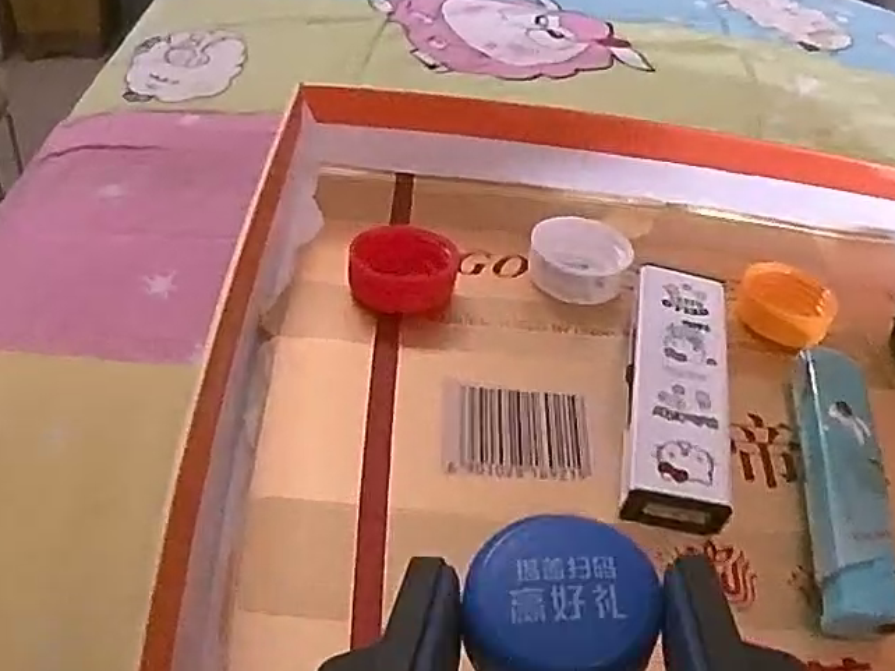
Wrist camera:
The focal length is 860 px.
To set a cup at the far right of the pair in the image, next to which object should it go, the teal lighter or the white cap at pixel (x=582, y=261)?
The teal lighter.
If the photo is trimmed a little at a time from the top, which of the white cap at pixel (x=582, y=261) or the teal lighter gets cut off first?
The white cap.
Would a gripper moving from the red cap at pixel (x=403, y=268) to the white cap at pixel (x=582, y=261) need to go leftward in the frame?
No.
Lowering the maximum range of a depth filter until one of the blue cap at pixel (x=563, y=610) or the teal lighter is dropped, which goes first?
The teal lighter.
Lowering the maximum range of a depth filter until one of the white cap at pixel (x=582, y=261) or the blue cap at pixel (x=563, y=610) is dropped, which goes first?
The white cap.
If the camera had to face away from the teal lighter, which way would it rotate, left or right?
Left.
